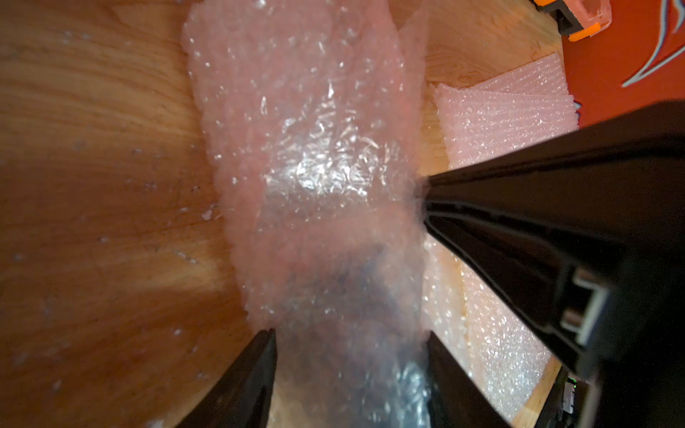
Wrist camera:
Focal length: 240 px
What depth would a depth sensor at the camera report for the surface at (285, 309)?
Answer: 10.6 centimetres
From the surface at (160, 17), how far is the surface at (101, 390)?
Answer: 12.3 centimetres
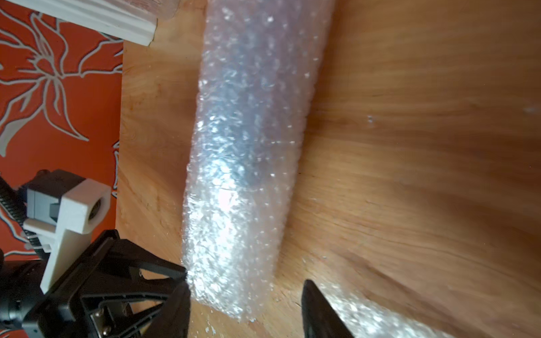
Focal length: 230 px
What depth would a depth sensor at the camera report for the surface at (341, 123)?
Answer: 15.3 centimetres
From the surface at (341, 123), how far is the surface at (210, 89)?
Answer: 8.6 centimetres
